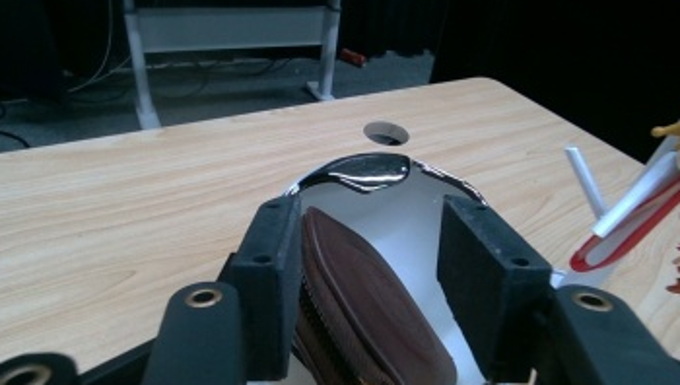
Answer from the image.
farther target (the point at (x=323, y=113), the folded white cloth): not in view
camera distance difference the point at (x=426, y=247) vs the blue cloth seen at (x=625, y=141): blue cloth not found
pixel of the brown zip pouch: (x=366, y=331)
